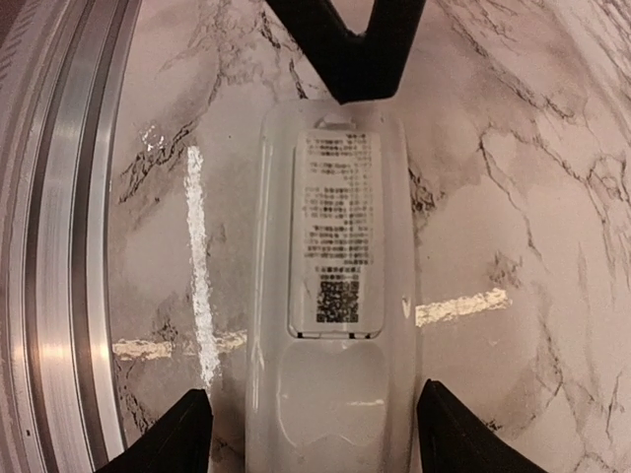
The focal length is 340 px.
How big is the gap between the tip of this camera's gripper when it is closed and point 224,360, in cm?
3.3

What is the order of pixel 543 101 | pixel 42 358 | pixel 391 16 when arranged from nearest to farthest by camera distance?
1. pixel 391 16
2. pixel 42 358
3. pixel 543 101

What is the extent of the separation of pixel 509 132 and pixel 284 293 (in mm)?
118

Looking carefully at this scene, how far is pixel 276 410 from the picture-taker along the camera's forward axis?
8.1 cm

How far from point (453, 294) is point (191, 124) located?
0.12m

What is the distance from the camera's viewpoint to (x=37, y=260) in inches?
4.44

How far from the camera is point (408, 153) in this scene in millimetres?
123

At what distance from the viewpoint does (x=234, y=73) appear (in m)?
0.13

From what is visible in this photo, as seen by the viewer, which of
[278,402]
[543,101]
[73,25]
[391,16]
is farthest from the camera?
[73,25]

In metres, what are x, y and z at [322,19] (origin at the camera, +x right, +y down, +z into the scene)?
(0.003, -0.046, 0.062)

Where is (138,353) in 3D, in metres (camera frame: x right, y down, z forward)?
(-0.059, 0.042, 0.104)

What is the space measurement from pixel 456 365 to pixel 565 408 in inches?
2.26

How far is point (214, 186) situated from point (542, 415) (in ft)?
0.50

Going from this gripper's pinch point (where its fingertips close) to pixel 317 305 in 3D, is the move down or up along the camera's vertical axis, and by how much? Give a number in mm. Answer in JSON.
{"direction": "up", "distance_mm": 33}

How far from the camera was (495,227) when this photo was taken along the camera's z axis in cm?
11.5

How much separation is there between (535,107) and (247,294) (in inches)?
6.04

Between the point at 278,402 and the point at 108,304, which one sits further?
the point at 108,304

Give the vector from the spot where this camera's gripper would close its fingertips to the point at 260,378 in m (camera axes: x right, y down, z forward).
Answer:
(-0.015, -0.013, -0.009)

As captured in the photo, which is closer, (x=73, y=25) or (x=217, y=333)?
(x=217, y=333)

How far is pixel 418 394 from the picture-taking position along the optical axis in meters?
0.10

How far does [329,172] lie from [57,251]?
114mm

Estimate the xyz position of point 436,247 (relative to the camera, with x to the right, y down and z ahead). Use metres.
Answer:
(0.045, 0.005, 0.113)

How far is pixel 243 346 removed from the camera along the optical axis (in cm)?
10.5

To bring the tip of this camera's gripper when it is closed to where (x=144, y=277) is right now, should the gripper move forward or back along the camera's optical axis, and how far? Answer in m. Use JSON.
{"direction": "forward", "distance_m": 0.017}

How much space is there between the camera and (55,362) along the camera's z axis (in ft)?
0.34

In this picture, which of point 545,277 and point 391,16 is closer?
point 391,16

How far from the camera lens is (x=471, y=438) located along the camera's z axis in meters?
0.06
